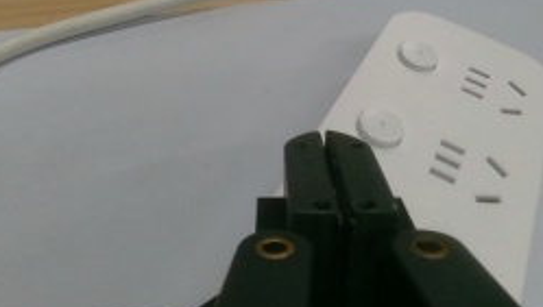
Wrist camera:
### i need the depth for the spot at (402, 179)
a: 2.1 inches
b: 5.3 inches
c: 8.5 inches
d: 3.4 inches
b

### i need the depth for the spot at (288, 112)
a: 3.4 inches
b: 16.3 inches
c: 35.9 inches
d: 7.4 inches
d

### i need the depth for the spot at (498, 51)
a: 7.1 inches
b: 3.9 inches
a

### i need the depth for the spot at (212, 142)
a: 3.6 inches
b: 13.0 inches
c: 24.8 inches
d: 6.8 inches
d

